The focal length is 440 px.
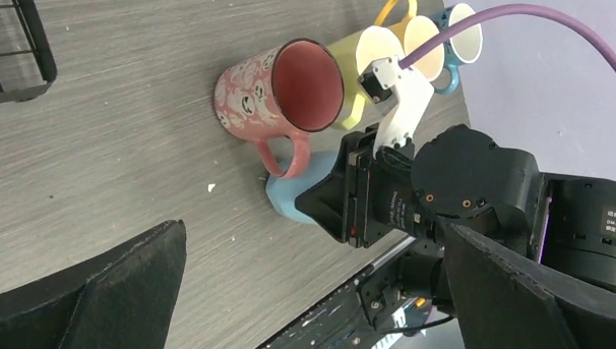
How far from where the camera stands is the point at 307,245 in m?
0.55

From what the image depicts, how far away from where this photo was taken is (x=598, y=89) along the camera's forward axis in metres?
0.64

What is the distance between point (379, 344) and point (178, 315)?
12.26 inches

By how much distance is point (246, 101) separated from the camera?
420 mm

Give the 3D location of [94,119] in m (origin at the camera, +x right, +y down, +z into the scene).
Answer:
(-0.195, -0.050, 0.405)

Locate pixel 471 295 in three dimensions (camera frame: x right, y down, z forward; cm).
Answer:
(4.6, 3.4, 12.2)

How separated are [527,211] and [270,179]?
304 mm

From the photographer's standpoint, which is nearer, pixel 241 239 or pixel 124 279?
pixel 124 279

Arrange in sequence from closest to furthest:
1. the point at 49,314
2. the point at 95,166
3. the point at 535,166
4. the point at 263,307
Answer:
the point at 49,314
the point at 535,166
the point at 95,166
the point at 263,307

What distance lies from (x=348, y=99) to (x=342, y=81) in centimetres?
4.9

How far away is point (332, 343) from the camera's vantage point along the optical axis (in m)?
0.57

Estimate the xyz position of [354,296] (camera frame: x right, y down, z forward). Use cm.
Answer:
(6.4, 16.7, 59.8)

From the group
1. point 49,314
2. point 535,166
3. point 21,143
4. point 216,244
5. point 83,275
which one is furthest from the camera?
point 216,244

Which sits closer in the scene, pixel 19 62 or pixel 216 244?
pixel 19 62

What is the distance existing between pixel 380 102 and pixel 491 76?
50.5 centimetres

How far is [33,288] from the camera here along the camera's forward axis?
91 mm

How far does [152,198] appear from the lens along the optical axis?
0.43 metres

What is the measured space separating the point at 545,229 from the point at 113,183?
0.36m

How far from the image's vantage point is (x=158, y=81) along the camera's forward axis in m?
0.44

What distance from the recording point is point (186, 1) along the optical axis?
0.46 m

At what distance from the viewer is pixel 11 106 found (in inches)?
14.39

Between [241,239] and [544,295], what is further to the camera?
[241,239]

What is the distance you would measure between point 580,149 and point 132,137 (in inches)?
26.18
